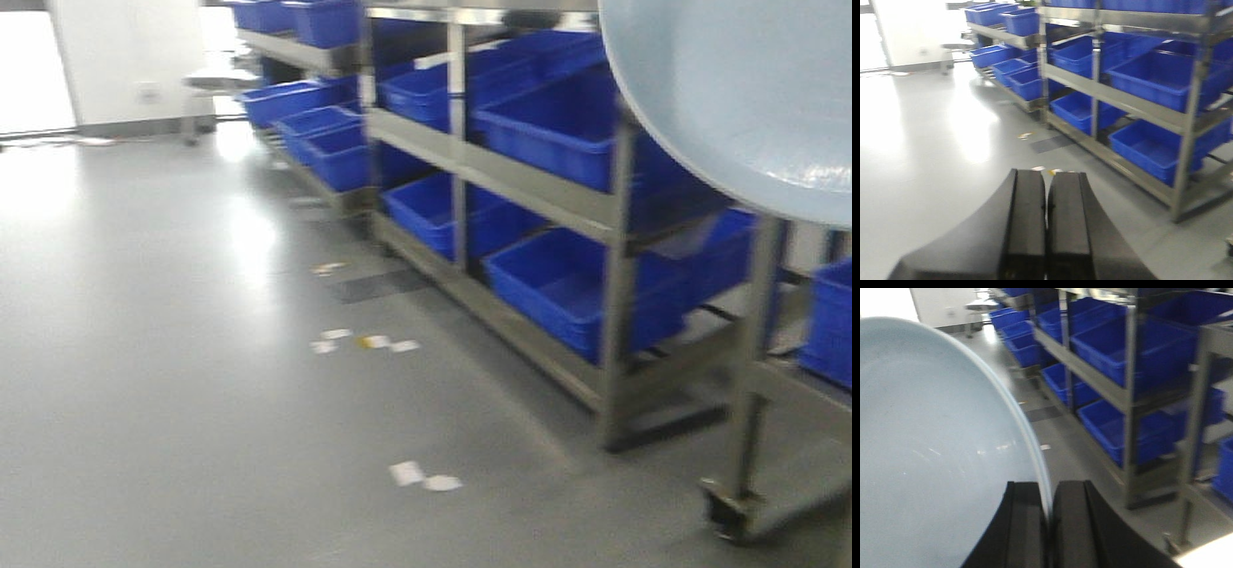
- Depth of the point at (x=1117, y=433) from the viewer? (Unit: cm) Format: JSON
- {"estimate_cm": 167.3}
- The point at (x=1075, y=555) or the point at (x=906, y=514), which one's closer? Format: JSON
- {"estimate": "point at (x=1075, y=555)"}
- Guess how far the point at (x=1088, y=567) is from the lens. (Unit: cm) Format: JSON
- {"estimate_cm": 7.6}
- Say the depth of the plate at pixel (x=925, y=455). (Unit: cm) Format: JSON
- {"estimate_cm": 15.7}
